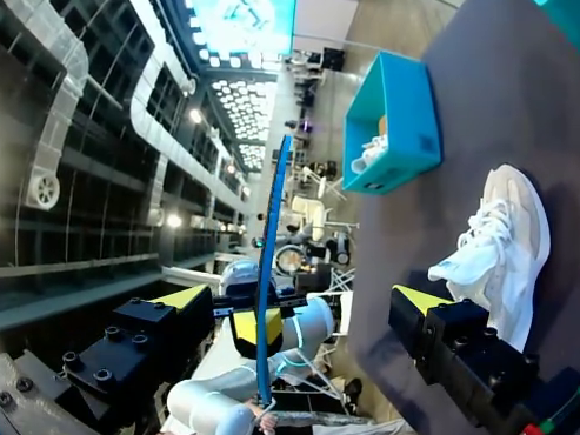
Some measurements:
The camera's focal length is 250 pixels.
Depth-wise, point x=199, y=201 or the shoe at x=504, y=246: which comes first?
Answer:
The shoe at x=504, y=246, it seems.
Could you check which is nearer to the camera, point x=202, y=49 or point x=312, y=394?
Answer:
I'd say point x=312, y=394.
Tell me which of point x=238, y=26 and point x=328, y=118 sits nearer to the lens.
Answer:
Point x=238, y=26 is closer.
